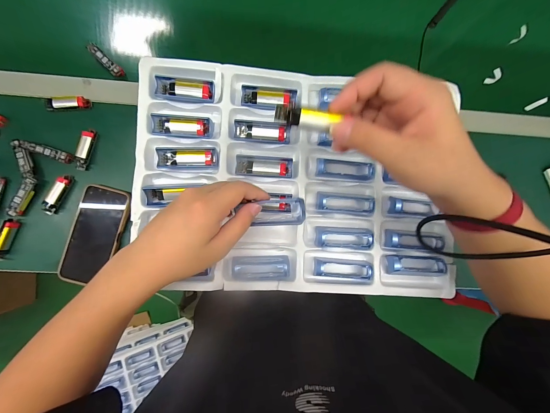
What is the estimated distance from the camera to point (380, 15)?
48.5 centimetres

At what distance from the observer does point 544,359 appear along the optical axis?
0.225 m

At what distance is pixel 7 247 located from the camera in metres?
0.389

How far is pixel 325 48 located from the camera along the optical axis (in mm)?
554

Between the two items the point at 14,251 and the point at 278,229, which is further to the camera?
the point at 14,251

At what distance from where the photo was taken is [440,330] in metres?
0.698

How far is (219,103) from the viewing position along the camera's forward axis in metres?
0.330

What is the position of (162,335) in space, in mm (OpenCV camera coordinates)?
(-448, 511, 938)

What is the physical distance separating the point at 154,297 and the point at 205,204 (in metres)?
1.179

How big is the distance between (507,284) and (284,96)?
355 millimetres

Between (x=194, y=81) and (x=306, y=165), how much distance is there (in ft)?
0.642

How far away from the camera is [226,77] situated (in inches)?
13.01

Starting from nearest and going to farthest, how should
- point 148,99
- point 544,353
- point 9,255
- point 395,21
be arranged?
point 544,353 < point 148,99 < point 9,255 < point 395,21

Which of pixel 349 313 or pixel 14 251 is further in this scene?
pixel 14 251

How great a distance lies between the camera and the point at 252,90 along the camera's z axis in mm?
334

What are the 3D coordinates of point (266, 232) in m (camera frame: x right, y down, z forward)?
(-0.012, 0.038, 0.342)

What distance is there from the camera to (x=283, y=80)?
340 millimetres

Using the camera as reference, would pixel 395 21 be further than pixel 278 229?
Yes

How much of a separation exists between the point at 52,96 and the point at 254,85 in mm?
359

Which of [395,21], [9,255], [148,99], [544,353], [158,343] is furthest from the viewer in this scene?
[158,343]

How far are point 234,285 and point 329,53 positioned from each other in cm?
55.1

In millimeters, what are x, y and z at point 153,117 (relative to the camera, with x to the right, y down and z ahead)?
(-166, -121, 322)

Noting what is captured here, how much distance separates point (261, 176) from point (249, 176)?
17 mm
